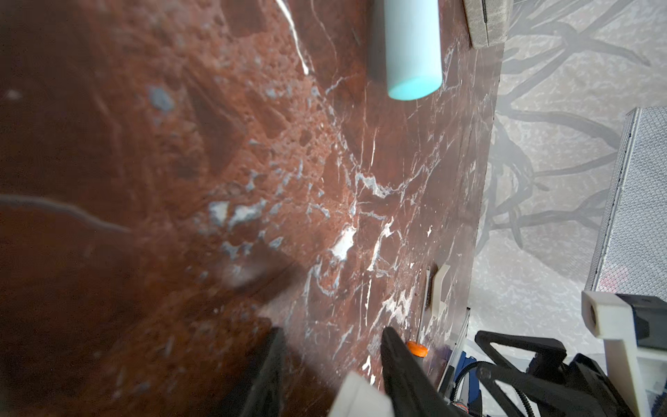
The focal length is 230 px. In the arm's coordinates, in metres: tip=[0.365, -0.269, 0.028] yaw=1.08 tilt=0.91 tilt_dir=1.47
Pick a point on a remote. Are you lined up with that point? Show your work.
Remote: pixel (357, 397)
Where the gripper would land if lowered straight down: (298, 323)
Gap right in the picture ≈ -0.002 m
Gap up in the picture ≈ -0.010 m
Picture right, in the arm's axes = (cos(yaw), sin(yaw)) = (cos(1.08), sin(1.08)) = (0.471, 0.882)
Picture up, in the arm's axes = (-sin(yaw), cos(yaw)) = (-0.882, 0.471)
Move = gap right × picture right + gap up × picture up = -0.002 × (0.471, 0.882) + (-0.010) × (-0.882, 0.471) = (0.008, -0.006) m
Goal = tip + move = (0.365, -0.269) + (0.008, -0.006) = (0.373, -0.275) m
Length of the move = √(0.008² + (-0.006)²) = 0.010 m
Lined up (within 0.02 m)? 0.010 < 0.02, so yes
